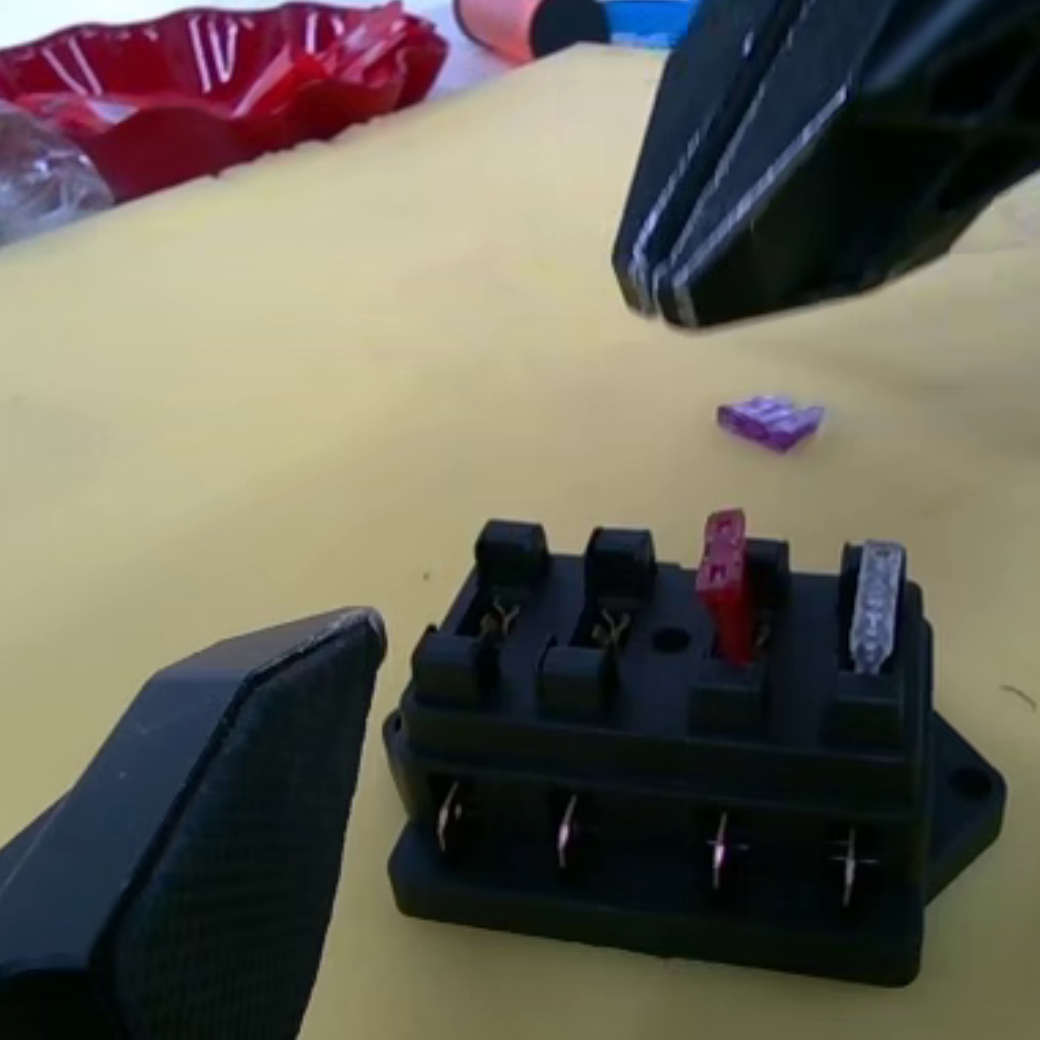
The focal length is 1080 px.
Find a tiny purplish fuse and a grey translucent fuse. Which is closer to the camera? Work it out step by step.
Tiny purplish fuse: pixel (773, 421), depth ≈ 23.1 cm
Grey translucent fuse: pixel (877, 604), depth ≈ 12.8 cm
Compare the depths: 12.8 < 23.1
Answer: grey translucent fuse
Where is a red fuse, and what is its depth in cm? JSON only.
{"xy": [724, 585], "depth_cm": 13.5}
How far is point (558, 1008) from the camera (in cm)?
13.1
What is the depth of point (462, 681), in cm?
12.8
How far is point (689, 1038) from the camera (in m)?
0.126
